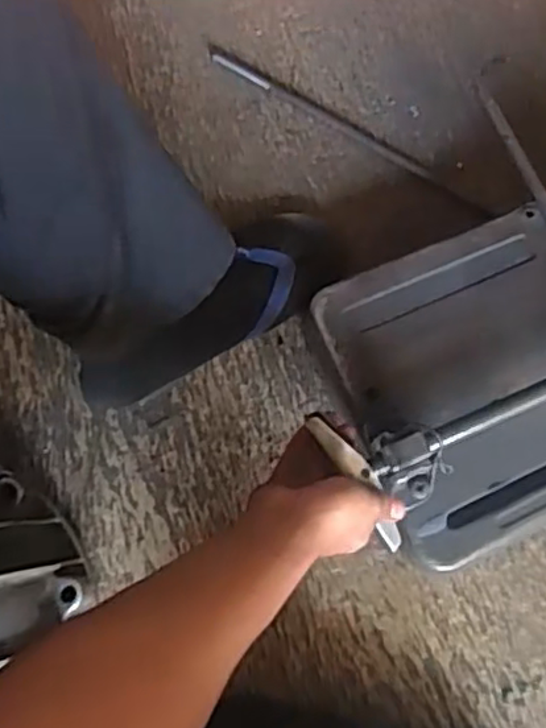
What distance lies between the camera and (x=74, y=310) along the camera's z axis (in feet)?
1.70

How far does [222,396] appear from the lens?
2.334 ft

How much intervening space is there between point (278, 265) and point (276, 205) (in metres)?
0.09

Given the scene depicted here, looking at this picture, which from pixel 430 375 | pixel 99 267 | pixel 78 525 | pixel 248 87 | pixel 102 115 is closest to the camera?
pixel 102 115

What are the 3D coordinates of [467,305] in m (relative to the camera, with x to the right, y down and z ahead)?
(0.172, -0.053, 0.644)

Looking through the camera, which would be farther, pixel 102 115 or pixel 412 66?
pixel 412 66

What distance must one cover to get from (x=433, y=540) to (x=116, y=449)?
290 millimetres

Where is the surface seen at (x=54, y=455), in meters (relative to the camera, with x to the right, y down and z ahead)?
(-0.189, 0.075, 0.712)

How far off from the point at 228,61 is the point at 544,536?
0.57 m

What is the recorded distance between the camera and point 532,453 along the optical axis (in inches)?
23.93

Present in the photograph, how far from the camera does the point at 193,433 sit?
0.71 m

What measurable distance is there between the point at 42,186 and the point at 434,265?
1.210ft

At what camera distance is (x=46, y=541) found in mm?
648

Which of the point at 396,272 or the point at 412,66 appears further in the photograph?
the point at 412,66

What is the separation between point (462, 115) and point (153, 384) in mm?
413

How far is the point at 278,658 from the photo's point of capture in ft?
2.16

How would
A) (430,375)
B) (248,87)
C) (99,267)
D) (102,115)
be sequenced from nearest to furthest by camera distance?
(102,115)
(99,267)
(430,375)
(248,87)

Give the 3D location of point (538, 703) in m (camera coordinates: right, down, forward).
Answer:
(0.219, 0.271, 0.634)

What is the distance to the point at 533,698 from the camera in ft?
2.08

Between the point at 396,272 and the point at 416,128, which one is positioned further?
the point at 416,128

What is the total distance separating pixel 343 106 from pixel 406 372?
12.35 inches

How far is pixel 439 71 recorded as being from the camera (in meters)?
0.76

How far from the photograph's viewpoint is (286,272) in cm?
68.8
